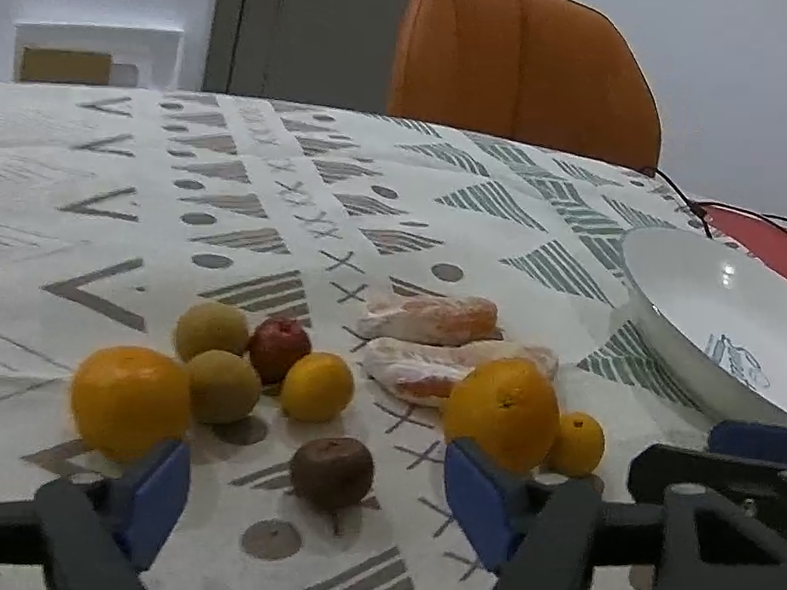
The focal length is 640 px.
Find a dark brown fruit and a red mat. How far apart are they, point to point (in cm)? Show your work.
Dark brown fruit: pixel (332, 474), depth ≈ 18.6 cm
Red mat: pixel (785, 248), depth ≈ 59.1 cm
Offset across the image ≈ 54.5 cm
Depth offset = 59.1 - 18.6 = 40.5 cm
Total distance = √(offset across the image² + depth offset²) = √(54.5² + 40.5²) = 67.9 cm
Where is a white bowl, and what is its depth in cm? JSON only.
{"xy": [754, 318], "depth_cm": 35.7}
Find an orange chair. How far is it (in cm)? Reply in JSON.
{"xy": [524, 62], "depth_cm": 82.8}
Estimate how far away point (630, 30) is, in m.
1.273
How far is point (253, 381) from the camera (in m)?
0.214
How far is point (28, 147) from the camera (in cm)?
36.0
